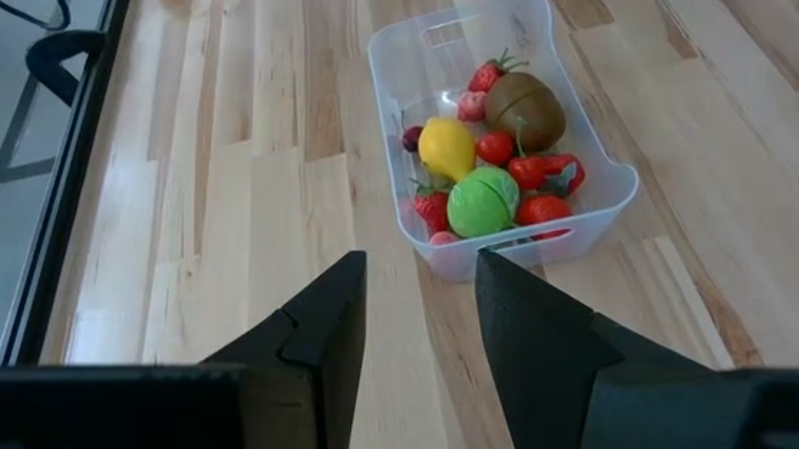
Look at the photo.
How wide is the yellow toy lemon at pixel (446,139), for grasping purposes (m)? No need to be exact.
About 0.04 metres.
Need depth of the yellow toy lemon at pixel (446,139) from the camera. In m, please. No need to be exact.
Around 0.34 metres.
